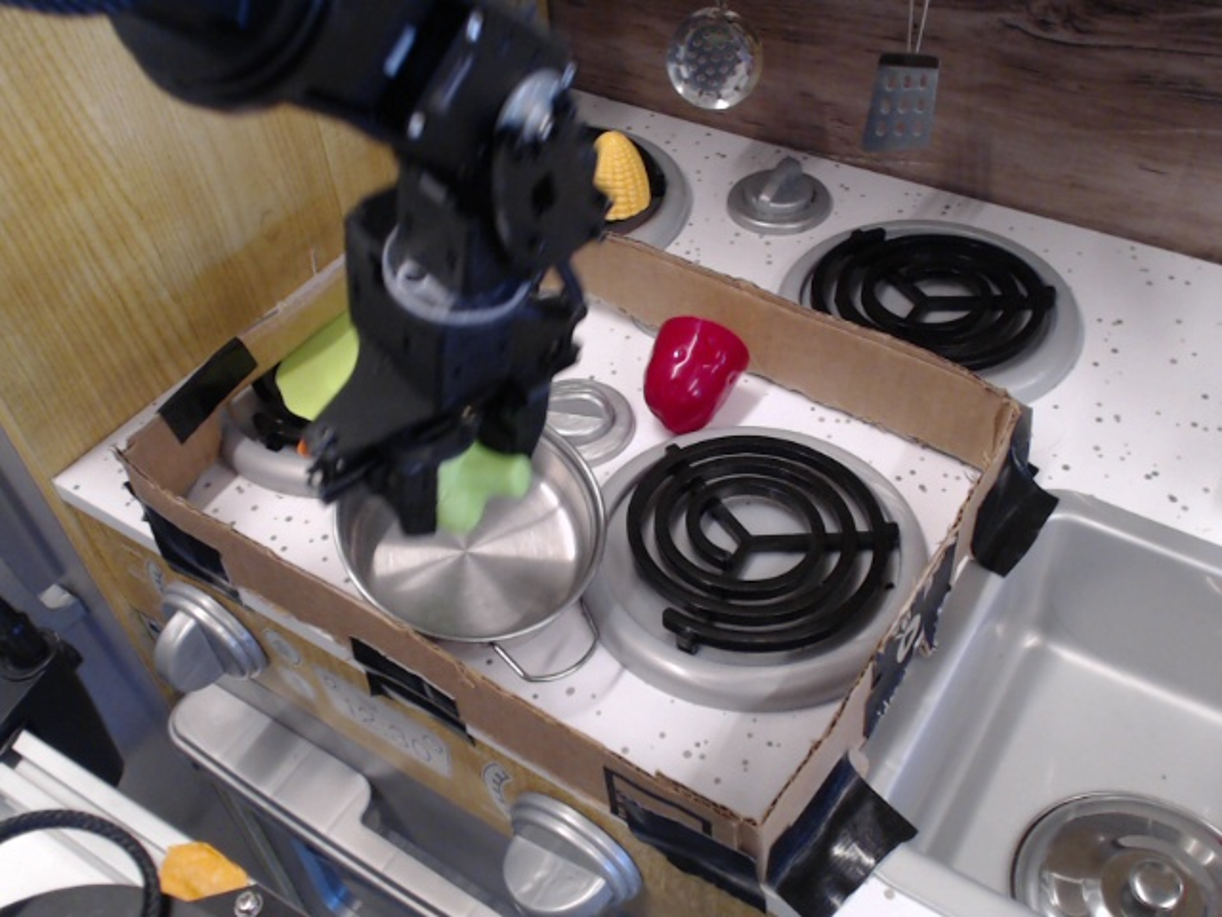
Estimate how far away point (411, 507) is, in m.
0.361
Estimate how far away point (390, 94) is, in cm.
22.6
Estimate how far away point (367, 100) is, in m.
0.222
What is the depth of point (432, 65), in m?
0.227
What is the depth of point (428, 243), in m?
0.296
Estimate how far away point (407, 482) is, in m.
0.348
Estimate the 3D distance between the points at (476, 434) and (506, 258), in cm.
11.6
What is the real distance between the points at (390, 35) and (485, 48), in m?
0.021
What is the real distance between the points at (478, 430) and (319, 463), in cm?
7.7
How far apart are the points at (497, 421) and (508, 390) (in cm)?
2.1
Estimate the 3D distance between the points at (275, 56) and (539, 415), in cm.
19.9
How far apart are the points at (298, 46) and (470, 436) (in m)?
0.229
